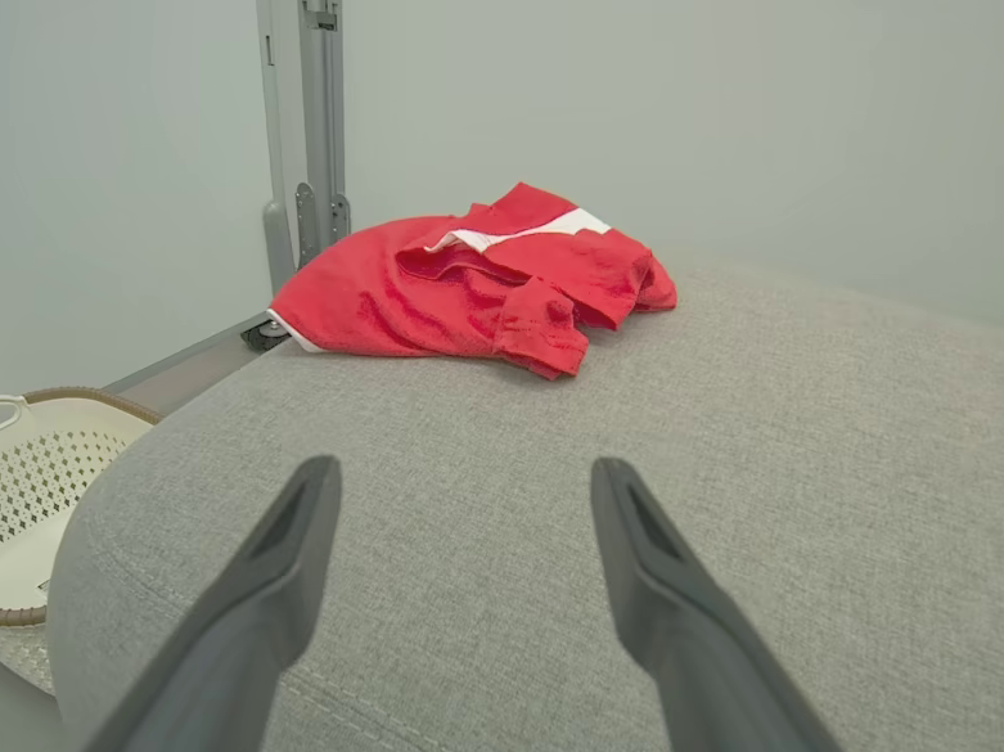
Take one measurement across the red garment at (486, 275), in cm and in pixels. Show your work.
True size ≈ 22.6 cm
Opposite edges: (321, 255), (675, 298)
Apparent size = √((675 − 321)² + (298 − 255)²) = 357 px
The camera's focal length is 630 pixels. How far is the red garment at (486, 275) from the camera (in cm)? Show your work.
Distance from the camera = focal length × true size / apparent size = 630 × 22.6 / 357 = 39.9 cm
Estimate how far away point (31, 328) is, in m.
0.703
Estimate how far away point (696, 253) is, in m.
0.513
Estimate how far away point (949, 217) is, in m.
0.669
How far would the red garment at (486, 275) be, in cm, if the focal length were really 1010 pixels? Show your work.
Distance from the camera = focal length × true size / apparent size = 1010 × 22.6 / 357 = 63.9 cm
